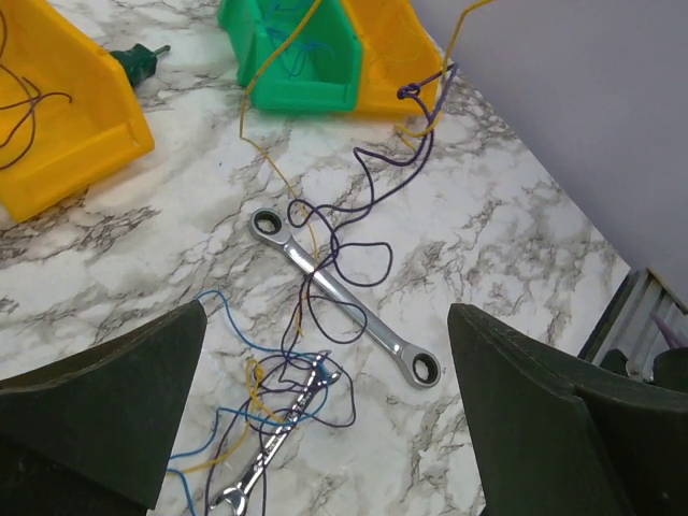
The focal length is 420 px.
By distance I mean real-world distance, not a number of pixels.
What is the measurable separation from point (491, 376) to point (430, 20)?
29.74 inches

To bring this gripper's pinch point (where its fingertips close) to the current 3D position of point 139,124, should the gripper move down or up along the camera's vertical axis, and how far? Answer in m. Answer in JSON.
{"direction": "up", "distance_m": 0.131}

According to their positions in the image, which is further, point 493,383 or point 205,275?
point 205,275

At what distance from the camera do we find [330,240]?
425 millimetres

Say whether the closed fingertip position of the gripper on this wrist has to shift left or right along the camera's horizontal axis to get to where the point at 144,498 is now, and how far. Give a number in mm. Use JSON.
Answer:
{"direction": "left", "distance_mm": 46}

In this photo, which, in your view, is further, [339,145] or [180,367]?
[339,145]

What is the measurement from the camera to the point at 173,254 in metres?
0.35

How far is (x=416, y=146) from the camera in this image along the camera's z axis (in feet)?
1.81

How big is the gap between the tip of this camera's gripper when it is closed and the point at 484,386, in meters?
0.06

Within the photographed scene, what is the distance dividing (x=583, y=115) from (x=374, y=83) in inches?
12.65

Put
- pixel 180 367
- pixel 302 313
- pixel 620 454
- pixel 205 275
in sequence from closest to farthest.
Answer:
1. pixel 620 454
2. pixel 180 367
3. pixel 205 275
4. pixel 302 313

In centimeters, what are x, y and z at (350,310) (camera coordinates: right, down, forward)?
(0.4, 4.4, 39.3)

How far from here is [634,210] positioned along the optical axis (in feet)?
2.08

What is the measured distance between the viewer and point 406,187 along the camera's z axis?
509 mm

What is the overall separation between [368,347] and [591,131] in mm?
502

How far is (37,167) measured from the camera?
288 mm

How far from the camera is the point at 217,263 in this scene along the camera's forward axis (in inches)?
14.28

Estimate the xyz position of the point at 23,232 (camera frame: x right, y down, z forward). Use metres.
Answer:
(-0.240, -0.023, 0.308)

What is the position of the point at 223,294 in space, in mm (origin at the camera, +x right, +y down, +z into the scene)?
(-104, 26, 353)

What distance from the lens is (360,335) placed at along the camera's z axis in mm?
390

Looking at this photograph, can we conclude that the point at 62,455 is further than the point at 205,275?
No

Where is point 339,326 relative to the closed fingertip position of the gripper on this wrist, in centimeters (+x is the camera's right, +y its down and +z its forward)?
(-0.1, 3.9, 23.7)

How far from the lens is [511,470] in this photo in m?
0.10

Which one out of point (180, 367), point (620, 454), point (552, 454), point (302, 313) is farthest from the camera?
point (302, 313)

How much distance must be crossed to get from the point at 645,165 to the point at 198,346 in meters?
0.68

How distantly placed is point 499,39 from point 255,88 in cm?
44.3

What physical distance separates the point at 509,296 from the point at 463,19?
18.49 inches
